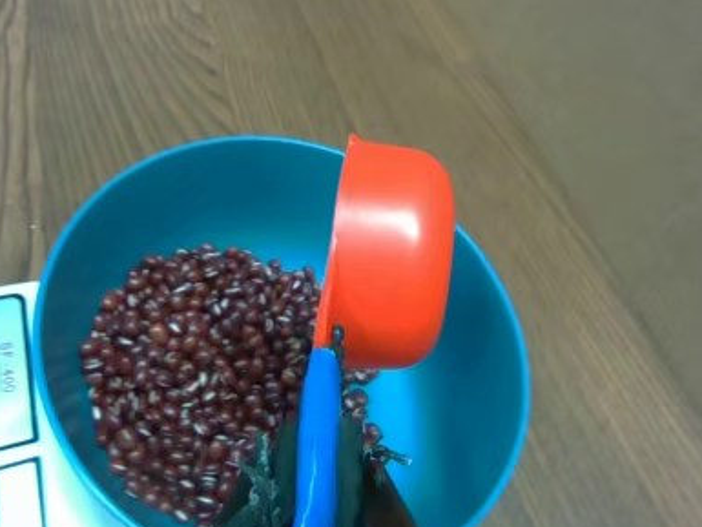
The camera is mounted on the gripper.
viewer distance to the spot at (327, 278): 136 mm
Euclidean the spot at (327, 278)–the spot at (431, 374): 135 mm
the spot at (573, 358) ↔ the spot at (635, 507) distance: 91 mm
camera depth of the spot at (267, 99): 419 mm
